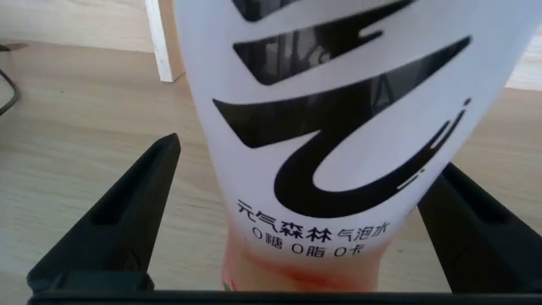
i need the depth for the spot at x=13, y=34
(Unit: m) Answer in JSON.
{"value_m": 0.477}

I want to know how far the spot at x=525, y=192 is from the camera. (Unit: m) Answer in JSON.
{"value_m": 0.216}

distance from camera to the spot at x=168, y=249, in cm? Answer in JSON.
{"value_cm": 16.6}

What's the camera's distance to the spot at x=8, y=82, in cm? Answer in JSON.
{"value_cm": 34.0}

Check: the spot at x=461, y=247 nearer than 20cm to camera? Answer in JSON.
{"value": true}

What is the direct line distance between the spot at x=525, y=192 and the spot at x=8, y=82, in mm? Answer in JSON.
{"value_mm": 557}

